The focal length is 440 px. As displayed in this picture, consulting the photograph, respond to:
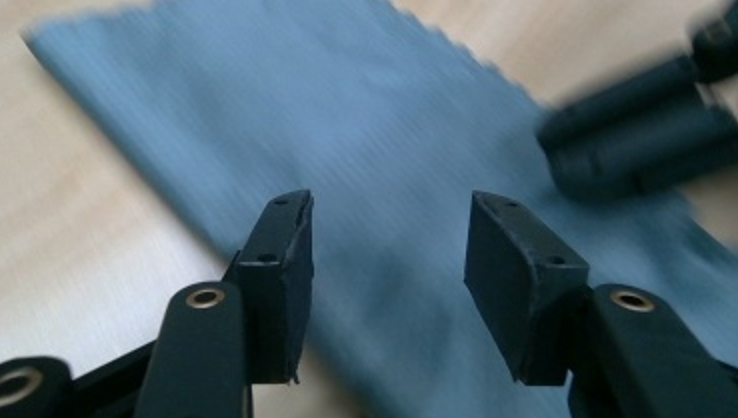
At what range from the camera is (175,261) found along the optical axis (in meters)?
0.124

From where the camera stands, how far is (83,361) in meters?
0.109

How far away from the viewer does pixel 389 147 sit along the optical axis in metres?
0.150

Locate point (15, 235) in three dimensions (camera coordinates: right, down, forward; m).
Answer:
(-0.105, 0.008, 0.123)

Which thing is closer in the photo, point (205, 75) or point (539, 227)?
point (539, 227)

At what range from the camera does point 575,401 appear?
0.234 feet

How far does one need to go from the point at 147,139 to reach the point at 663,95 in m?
0.153

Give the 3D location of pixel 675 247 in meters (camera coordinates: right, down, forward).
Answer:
(0.092, 0.011, 0.134)

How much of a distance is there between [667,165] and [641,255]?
37 millimetres

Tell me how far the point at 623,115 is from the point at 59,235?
164mm

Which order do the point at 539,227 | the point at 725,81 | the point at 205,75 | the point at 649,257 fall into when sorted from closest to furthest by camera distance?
the point at 539,227, the point at 725,81, the point at 649,257, the point at 205,75

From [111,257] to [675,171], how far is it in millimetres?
154

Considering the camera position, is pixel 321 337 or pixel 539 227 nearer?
pixel 539 227

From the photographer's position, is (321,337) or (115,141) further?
(115,141)

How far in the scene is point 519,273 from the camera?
0.249 ft

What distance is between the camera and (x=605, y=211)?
0.146 m

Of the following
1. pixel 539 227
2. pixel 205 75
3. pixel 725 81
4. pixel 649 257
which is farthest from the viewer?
pixel 205 75

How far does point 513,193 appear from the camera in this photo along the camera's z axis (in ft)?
0.475

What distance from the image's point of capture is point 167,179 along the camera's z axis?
135 mm

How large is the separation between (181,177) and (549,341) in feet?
0.374

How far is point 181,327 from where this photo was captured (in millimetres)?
60

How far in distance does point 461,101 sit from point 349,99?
0.041m

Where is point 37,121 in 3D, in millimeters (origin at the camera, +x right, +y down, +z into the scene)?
(-114, -30, 142)
